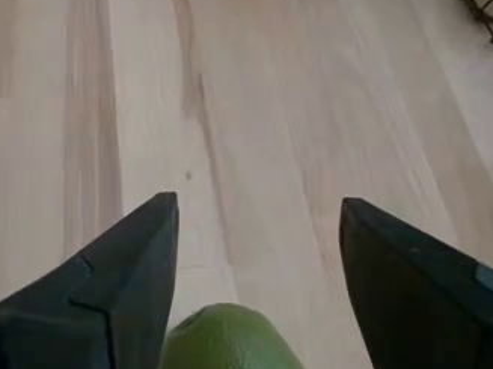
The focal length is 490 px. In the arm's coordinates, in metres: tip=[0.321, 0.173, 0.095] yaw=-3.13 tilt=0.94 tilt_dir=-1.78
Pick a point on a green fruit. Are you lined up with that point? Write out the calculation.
Green fruit: pixel (231, 360)
Going straight down, the gripper lands at: (167, 310)
Offset right in the image ≈ 0.015 m
Offset up in the image ≈ -0.022 m
Image right, in the arm's axes = (cos(yaw), sin(yaw)) = (cos(-3.13), sin(-3.13)) = (-1.000, -0.012)
Image up, in the arm's axes = (-sin(yaw), cos(yaw)) = (0.012, -1.000)
Move = offset right × image right + offset up × image up = 0.015 × (-1.000, -0.012) + (-0.022) × (0.012, -1.000) = (-0.015, 0.022) m
Target = tip + move = (0.321, 0.173) + (-0.015, 0.022) = (0.306, 0.195) m
Length of the move = √((-0.015)² + 0.022²) = 0.027 m
Lined up (within 0.02 m)? 0.027 ≥ 0.02, so no
